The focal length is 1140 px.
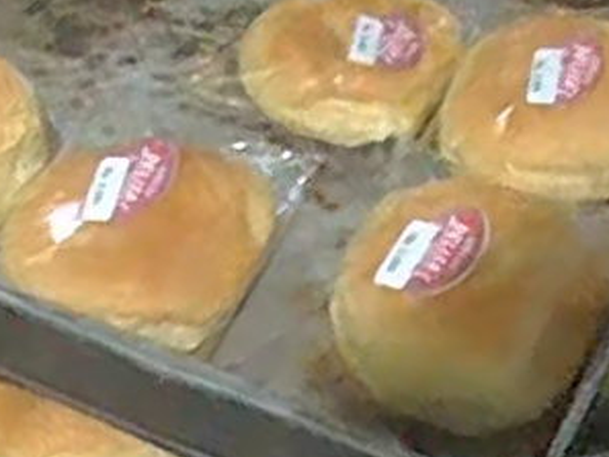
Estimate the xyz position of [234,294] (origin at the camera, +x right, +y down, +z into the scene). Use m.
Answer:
(-0.025, 0.024, 0.421)

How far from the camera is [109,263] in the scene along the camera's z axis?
0.41m

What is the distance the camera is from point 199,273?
410 mm

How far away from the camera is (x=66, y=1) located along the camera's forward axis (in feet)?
1.90

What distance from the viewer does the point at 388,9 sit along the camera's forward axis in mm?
494

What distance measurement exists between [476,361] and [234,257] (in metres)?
0.10

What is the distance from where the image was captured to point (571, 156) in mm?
441

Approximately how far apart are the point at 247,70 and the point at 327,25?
0.128ft

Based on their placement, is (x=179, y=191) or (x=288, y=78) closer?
(x=179, y=191)

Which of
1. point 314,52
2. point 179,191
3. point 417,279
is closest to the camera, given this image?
point 417,279

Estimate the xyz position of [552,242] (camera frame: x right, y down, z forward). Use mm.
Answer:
(87, 5, 398)

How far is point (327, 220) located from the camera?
1.561 feet

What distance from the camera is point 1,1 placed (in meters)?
0.58

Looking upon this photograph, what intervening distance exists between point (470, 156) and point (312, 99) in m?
0.07

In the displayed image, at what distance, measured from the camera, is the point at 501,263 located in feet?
1.28

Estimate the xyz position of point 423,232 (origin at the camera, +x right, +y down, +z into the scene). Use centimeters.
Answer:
(4.1, 0.1, 39.7)

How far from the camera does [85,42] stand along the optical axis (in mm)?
557

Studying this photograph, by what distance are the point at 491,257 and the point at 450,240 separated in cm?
1.5

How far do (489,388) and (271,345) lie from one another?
10.9 centimetres

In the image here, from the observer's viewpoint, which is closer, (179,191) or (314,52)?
(179,191)

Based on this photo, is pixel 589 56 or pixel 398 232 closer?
pixel 398 232

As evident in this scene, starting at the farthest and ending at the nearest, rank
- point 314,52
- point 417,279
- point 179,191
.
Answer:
point 314,52, point 179,191, point 417,279

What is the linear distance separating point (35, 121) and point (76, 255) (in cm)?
10.4
